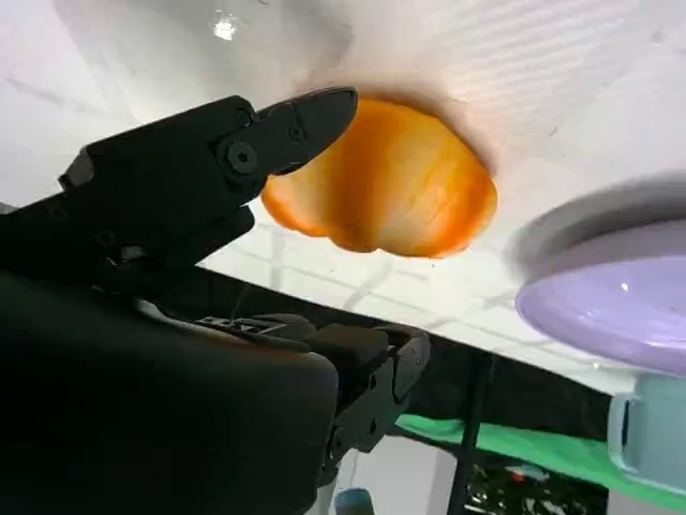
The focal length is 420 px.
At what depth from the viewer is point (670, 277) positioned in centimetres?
21.0

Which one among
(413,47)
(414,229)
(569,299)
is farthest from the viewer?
(569,299)

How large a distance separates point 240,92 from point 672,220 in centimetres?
18.8

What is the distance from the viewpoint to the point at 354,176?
0.146 m

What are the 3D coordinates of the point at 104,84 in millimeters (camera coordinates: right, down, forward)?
(-113, -84, 197)

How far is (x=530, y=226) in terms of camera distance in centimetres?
21.1

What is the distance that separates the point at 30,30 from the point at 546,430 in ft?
2.790

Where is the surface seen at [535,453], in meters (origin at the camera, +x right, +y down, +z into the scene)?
(0.347, 0.348, 0.753)

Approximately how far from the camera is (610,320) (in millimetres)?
267

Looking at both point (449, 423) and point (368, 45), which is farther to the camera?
point (449, 423)

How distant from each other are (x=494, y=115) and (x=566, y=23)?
0.040 meters

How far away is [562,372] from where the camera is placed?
19.46 inches

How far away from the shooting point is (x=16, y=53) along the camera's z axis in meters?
0.192

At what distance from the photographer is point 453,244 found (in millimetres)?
176

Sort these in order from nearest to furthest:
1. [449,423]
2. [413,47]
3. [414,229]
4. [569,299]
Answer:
1. [413,47]
2. [414,229]
3. [569,299]
4. [449,423]

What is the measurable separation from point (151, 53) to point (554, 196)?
0.178 m

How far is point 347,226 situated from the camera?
0.504 feet

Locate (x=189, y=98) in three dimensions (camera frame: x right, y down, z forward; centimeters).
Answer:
(-7.0, -7.4, 18.9)

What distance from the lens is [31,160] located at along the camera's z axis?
319 millimetres

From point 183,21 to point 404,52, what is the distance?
0.079 metres

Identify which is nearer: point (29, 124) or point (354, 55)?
point (354, 55)

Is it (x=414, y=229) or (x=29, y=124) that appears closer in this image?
(x=414, y=229)
